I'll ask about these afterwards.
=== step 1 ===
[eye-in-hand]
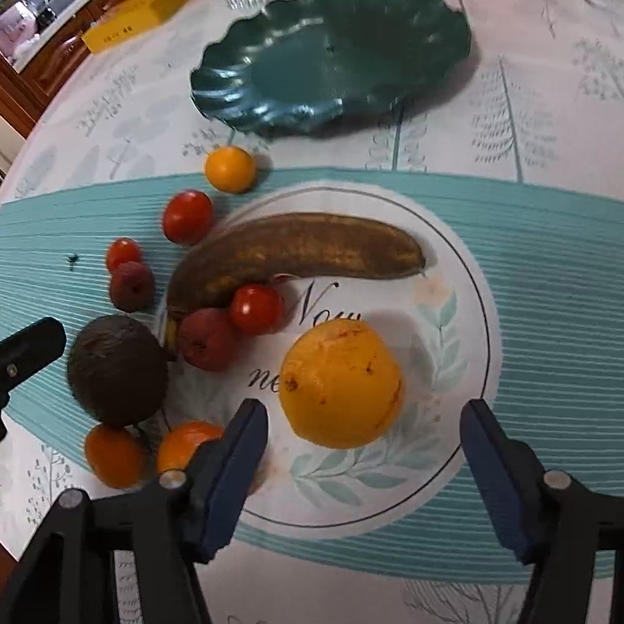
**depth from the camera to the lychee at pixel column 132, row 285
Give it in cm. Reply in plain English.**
The lychee at pixel column 132, row 285 sits about 19.7 cm away.

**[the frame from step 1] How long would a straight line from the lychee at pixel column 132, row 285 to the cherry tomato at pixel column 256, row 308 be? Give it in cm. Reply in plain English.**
Roughly 9.0 cm in a straight line.

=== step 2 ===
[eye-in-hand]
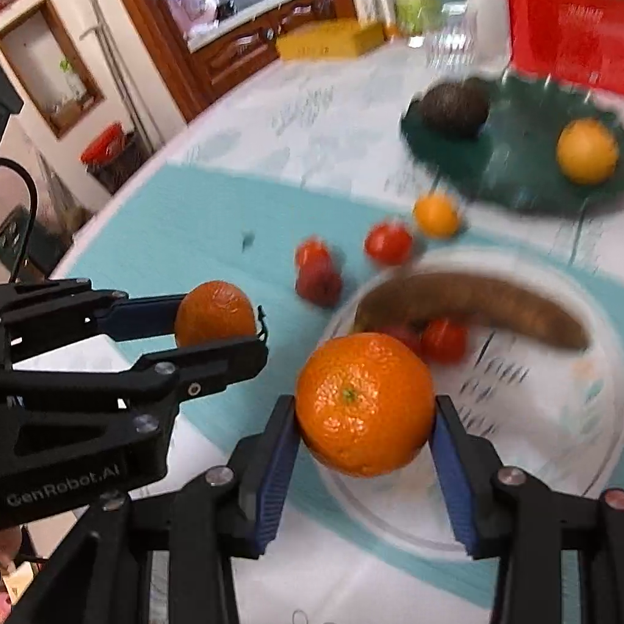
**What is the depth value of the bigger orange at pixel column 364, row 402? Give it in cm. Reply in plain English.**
10.4 cm from the camera.

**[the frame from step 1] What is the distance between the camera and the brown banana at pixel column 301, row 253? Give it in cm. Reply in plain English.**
Looks like 17.9 cm.

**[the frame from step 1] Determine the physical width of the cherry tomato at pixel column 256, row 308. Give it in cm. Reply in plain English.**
2.9 cm

